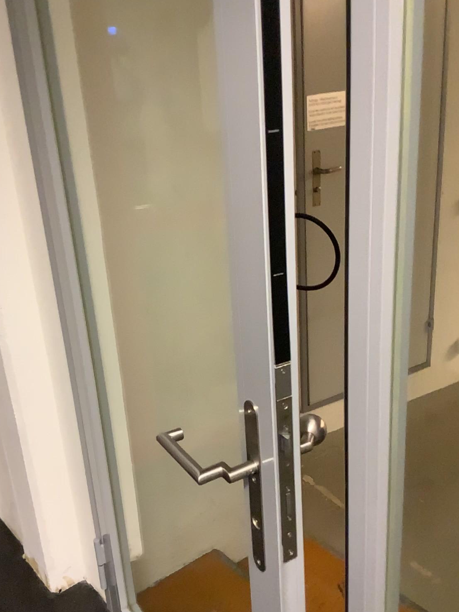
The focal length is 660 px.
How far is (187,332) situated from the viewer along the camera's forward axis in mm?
2033

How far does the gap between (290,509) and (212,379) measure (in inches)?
49.0

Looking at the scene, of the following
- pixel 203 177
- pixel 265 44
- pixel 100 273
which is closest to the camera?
pixel 265 44

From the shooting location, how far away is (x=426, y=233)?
135 inches

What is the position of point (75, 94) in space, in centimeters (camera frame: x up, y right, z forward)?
(53, -38, 164)

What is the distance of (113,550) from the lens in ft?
6.30

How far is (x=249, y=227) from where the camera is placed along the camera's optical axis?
0.80 m

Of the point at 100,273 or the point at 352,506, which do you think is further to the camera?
the point at 100,273

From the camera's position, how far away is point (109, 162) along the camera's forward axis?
1729 mm

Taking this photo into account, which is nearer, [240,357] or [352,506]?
[240,357]

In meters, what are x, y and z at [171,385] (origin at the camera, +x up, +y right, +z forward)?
(-0.25, -0.18, 2.04)

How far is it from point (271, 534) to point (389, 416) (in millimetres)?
242

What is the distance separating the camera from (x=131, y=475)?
6.68 ft

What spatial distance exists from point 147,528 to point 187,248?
92 cm

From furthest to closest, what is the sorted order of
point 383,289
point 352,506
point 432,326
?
point 432,326, point 352,506, point 383,289

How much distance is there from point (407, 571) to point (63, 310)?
1713mm

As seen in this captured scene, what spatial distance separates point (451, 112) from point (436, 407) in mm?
1589

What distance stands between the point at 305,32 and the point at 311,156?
49 cm

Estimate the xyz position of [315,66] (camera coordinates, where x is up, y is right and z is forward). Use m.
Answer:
(0.98, 0.35, 2.72)

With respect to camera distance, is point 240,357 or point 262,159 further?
point 240,357

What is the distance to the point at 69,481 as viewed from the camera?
2.01m

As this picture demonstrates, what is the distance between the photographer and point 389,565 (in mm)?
1008

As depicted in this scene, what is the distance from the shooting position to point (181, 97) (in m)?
1.82
